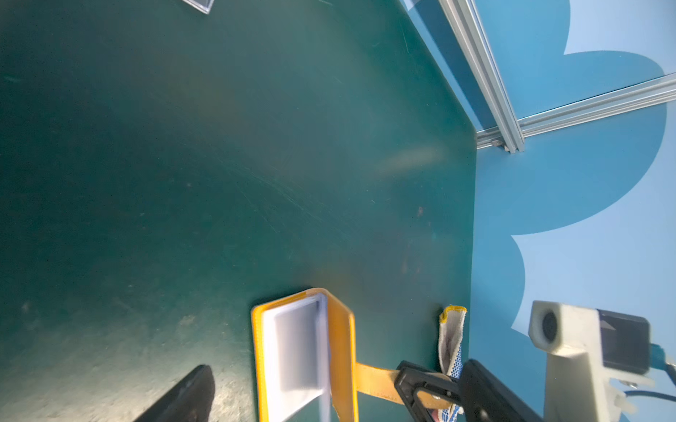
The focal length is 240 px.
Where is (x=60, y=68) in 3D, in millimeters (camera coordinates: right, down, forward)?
(-150, -72, 137)

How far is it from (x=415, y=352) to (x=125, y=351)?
38.3cm

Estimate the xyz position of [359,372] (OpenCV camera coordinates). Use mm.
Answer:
(17, 119, 180)

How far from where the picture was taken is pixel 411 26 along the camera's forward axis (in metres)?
0.449

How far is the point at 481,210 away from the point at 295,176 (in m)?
0.613

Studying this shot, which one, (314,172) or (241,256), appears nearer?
(241,256)

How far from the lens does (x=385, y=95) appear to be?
373 millimetres

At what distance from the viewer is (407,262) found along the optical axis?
0.385 metres

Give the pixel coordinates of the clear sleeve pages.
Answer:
(296, 353)

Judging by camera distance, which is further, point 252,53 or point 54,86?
point 252,53

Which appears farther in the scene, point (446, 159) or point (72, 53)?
point (446, 159)

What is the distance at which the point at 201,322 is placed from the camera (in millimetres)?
168

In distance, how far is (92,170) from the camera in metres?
0.140

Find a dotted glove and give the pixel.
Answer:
[452,334]

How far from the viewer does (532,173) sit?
0.626 metres

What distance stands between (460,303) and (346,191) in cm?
42.6

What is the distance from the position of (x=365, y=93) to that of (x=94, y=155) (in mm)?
286

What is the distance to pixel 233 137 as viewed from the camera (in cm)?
20.2

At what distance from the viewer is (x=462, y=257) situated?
0.566 m
